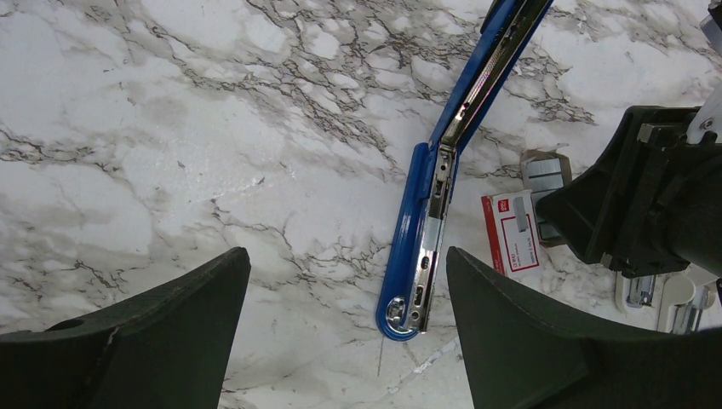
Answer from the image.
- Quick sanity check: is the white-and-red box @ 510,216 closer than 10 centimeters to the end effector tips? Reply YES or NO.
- NO.
